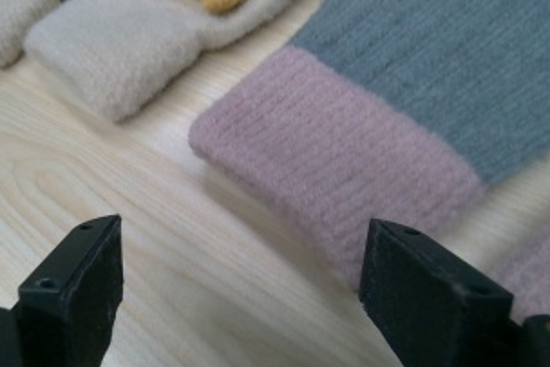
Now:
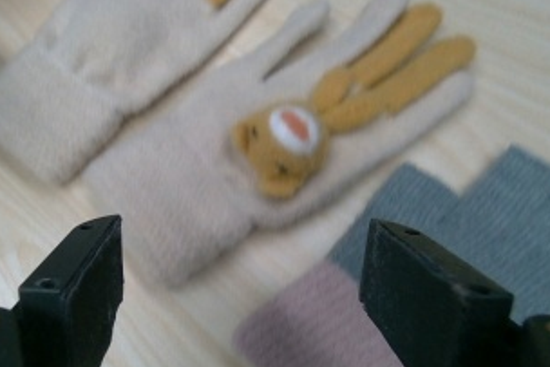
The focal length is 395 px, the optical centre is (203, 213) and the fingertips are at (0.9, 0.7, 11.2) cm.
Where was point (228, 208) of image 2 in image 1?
[173, 27]
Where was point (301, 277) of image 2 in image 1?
[254, 69]
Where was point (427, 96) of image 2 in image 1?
out of view
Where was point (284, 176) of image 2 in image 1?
out of view
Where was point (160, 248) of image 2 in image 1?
[103, 71]
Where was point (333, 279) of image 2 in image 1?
[290, 56]
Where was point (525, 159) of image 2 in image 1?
out of view
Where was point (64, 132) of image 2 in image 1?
out of view
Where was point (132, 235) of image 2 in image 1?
[75, 69]
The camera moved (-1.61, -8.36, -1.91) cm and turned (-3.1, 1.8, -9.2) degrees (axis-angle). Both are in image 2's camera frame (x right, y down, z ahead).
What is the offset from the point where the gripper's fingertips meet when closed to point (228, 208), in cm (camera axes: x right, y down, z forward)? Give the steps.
Match in image 1: (173, 27)
Lens distortion: small
Without the rotation = (173, 27) rotated by (3.1, -1.8, 9.2) degrees = (192, -4)
Parallax in y = -4 - 208 = -212 px
Pixels from centre = -4 - 213 = -217 px
Depth = (focal length × move down - pixels from centre × move ahead) / parallax = (395 × (-8.36) - (-217) × (-1.91)) / (-212) = (-3302.2 - 414.47) / (-212) = -3716.67 / (-212) = 17.5 cm
Right of the camera = (x - centre x) × depth / focal length = (228 - 203) × 17.5 / 395 = 1.1 cm
Down from the camera = (y - centre y) × depth / focal length = (208 - 213) × 17.5 / 395 = -0.2 cm
Offset = (right, down, depth) - fingertips = (1.1, -0.2, 17.5) - (0.9, 0.7, 11.2) = (0.2, -0.9, 6.3) cm
Between the fingers? no
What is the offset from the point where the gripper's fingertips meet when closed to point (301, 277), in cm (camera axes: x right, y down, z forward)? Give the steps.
Match in image 1: (254, 69)
Lens distortion: small
Without the rotation = (254, 69) rotated by (3.1, -1.8, 9.2) degrees = (267, 54)
Parallax in y = 54 - 277 = -223 px
Pixels from centre = 54 - 213 = -159 px
Depth = (focal length × move down - pixels from centre × move ahead) / parallax = (395 × (-8.36) - (-159) × (-1.91)) / (-223) = (-3302.2 - 303.69) / (-223) = -3605.89 / (-223) = 16.2 cm
Right of the camera = (x - centre x) × depth / focal length = (301 - 203) × 16.2 / 395 = 4.0 cm
Down from the camera = (y - centre y) × depth / focal length = (277 - 213) × 16.2 / 395 = 2.6 cm
Offset = (right, down, depth) - fingertips = (4.0, 2.6, 16.2) - (0.9, 0.7, 11.2) = (3.1, 1.9, 5.0) cm
Between the fingers? no
